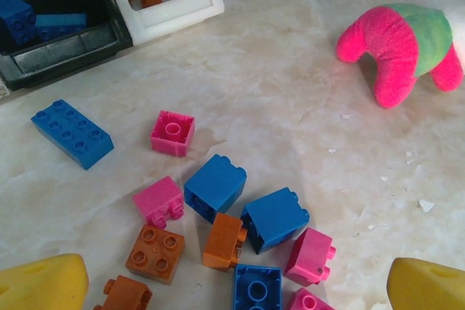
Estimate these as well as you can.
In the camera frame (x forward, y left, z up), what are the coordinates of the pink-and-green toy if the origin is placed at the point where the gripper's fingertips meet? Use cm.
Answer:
20.6, -16.6, 15.2
